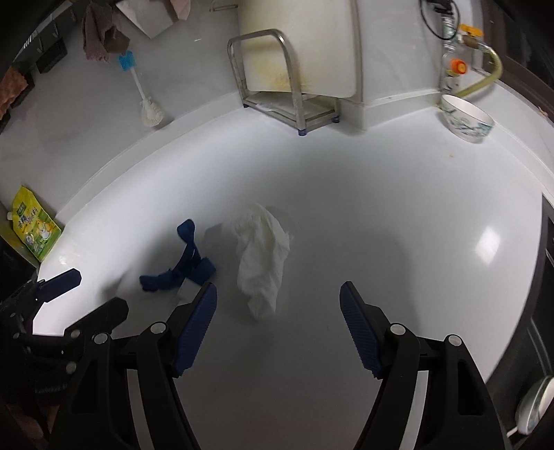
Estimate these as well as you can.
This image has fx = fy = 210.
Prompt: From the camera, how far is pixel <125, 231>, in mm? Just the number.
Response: 247

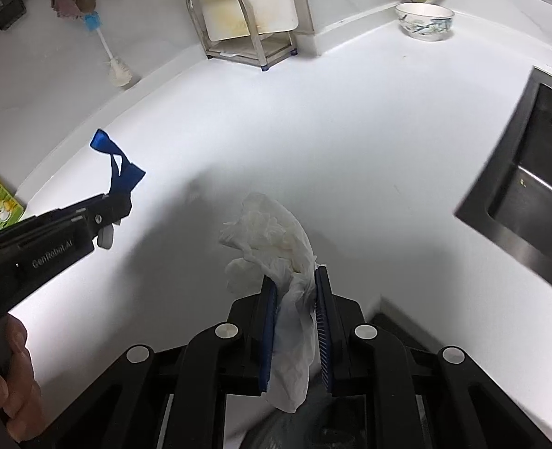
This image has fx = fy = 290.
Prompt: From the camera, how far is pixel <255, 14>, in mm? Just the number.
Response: 354

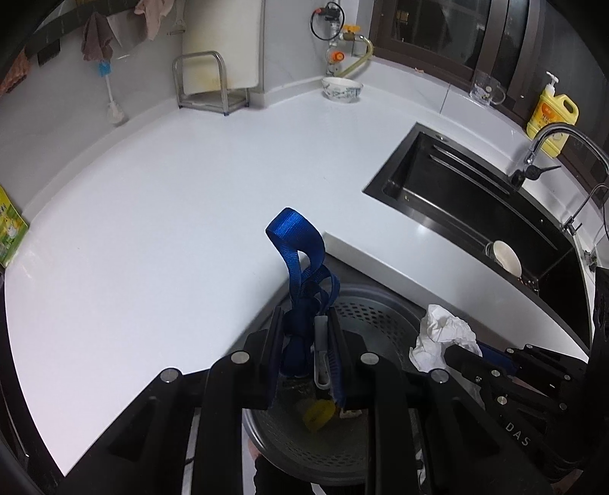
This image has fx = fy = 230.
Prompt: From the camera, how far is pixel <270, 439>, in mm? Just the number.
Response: 204

